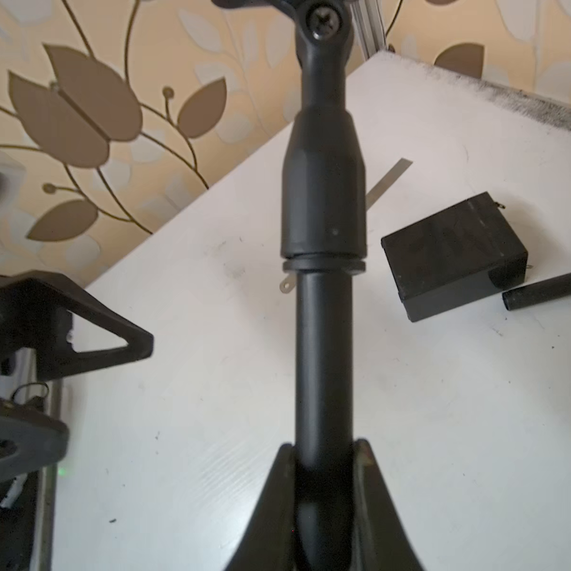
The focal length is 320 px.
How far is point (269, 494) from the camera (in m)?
0.072
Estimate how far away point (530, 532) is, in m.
0.198
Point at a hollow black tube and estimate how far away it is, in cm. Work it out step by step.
Position in the image: (324, 438)
Edges: (296, 421), (352, 421)
Span in the image = 352 - 296 = 56 px
Physical span ≈ 1.4 cm
Distance from the camera = focal length · physical span / span in the image = 320 · 1.4 / 56 = 8.0 cm
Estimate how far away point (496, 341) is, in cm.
25.7
